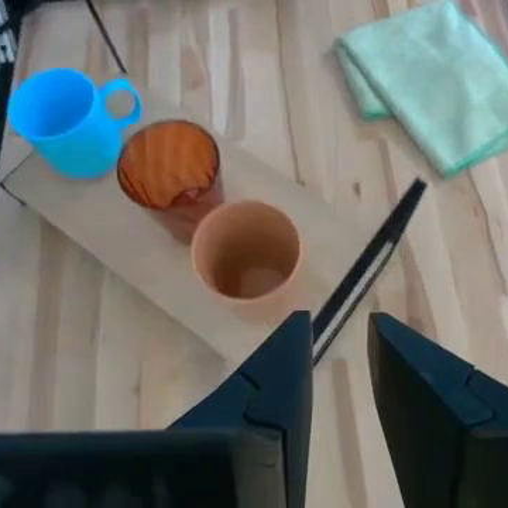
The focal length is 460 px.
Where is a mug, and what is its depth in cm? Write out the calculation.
Position in the image: (59, 115)
Opposite edges: (47, 160), (90, 79)
Apparent size = √((90 − 47)² + (160 − 79)²) = 92 px
Actual size ≈ 9.2 cm
Distance = focal length × actual size / apparent size = 460 × 9.2 / 92 = 46.0 cm
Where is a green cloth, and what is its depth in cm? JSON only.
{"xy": [432, 76], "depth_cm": 60.7}
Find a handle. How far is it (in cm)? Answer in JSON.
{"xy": [119, 85], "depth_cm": 47.1}
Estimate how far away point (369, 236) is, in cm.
49.3
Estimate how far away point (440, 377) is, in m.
0.074
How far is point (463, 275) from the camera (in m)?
0.522
